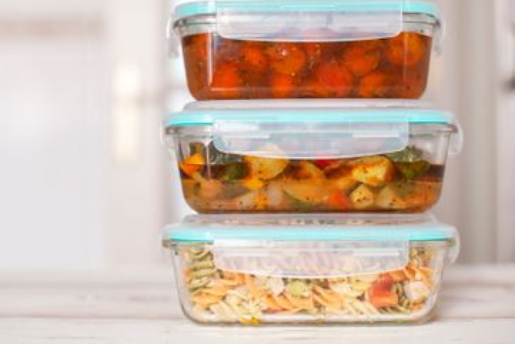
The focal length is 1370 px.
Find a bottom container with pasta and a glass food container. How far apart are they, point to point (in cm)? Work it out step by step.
Bottom container with pasta: pixel (310, 269), depth ≈ 93.3 cm
Glass food container: pixel (313, 154), depth ≈ 96.0 cm
Difference across the image ≈ 7.8 cm
Depth difference = 96.0 - 93.3 = 2.7 cm
Total distance = √(difference across the image² + depth difference²) = √(7.8² + 2.7²) = 8.3 cm
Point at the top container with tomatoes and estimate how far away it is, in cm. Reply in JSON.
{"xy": [307, 49], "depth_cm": 96.9}
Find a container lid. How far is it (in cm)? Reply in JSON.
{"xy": [313, 126], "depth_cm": 95.7}
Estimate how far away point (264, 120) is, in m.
0.957
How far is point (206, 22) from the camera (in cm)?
98.1
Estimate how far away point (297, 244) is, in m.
0.938
